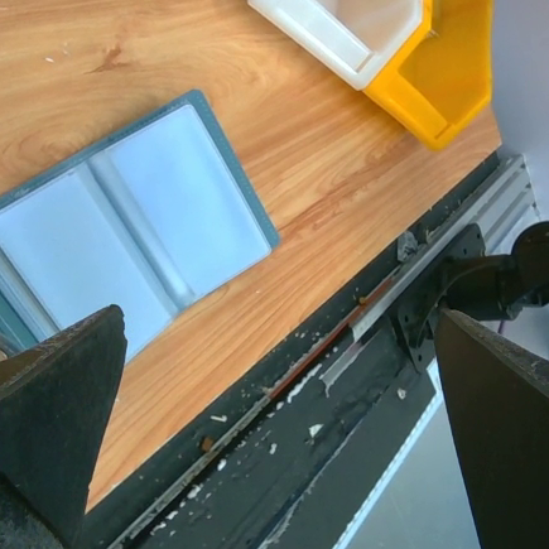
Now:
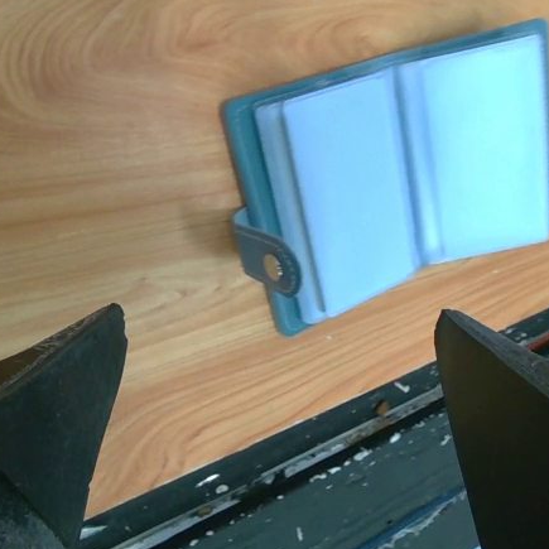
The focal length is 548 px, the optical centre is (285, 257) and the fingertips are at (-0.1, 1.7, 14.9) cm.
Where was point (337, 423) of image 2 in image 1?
[167, 473]
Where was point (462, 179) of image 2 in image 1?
[181, 230]
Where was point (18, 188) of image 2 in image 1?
out of view
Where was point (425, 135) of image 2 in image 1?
[135, 205]
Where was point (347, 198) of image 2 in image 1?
[80, 278]
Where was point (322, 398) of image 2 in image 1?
[131, 455]
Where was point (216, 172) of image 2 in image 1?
out of view
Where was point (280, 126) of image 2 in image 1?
out of view
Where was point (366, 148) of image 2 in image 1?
[82, 232]
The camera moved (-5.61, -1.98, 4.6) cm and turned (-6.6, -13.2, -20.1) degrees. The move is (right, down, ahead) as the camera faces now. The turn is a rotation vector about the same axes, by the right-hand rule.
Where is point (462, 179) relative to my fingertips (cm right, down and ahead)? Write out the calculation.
Same point in image 1: (181, 230)
Lens distortion: small
Corrected for the turn = (181, 230) rotated by (6.6, 13.2, 20.1) degrees = (332, 156)
Shift in x = 332 - 462 = -130 px
Pixels from centre = 332 - 285 = 47 px
Depth = (focal length × move right - pixels from centre × move ahead) / shift = (548 × (-5.61) - 47 × 4.6) / (-130) = (-3074.28 - 216.2) / (-130) = -3290.48 / (-130) = 25.3 cm
Right of the camera = (x - centre x) × depth / focal length = (462 - 285) × 25.3 / 548 = 8.2 cm
Down from the camera = (y - centre y) × depth / focal length = (179 - 257) × 25.3 / 548 = -3.6 cm
Offset = (right, down, depth) - fingertips = (8.2, -3.6, 25.3) - (-0.1, 1.7, 14.9) = (8.3, -5.3, 10.4) cm
Is that point where the fingertips would close? no
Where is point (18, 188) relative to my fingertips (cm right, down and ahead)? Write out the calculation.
Same point in image 1: out of view, so can't triangulate
Estimated depth ≈ 17.6 cm
Right of the camera = (x - centre x) × depth / focal length = (18 - 285) × 17.6 / 548 = -8.6 cm
Down from the camera = (y - centre y) × depth / focal length = (188 - 257) × 17.6 / 548 = -2.2 cm
Offset = (right, down, depth) - fingertips = (-8.6, -2.2, 17.6) - (-0.1, 1.7, 14.9) = (-8.5, -3.9, 2.7) cm
Is that point where the fingertips would close? no
